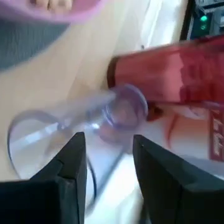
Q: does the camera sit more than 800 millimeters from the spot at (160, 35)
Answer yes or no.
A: no
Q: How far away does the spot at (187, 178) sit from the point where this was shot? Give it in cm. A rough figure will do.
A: 7 centimeters
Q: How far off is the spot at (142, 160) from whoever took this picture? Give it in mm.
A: 90 millimeters
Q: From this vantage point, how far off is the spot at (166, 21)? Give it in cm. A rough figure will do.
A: 44 centimeters
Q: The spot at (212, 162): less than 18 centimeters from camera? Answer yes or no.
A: no
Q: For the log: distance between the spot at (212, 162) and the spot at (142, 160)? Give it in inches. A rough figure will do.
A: 8 inches
